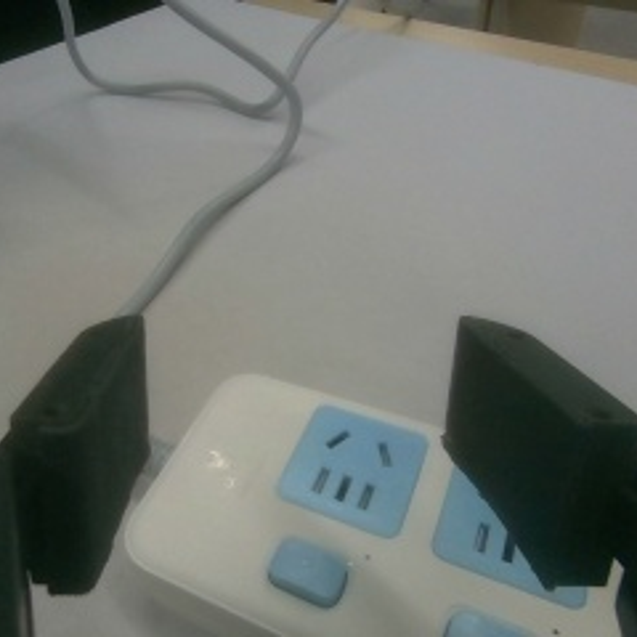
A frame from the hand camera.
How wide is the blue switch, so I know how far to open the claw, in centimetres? Around 1.2 cm across.
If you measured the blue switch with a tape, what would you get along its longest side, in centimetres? I'd put the blue switch at 1.7 cm.
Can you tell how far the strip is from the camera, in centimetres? 14.5 cm.
